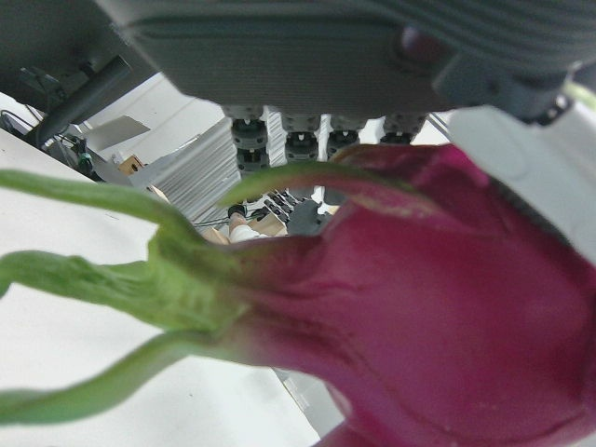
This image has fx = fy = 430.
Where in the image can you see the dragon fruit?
(447, 318)
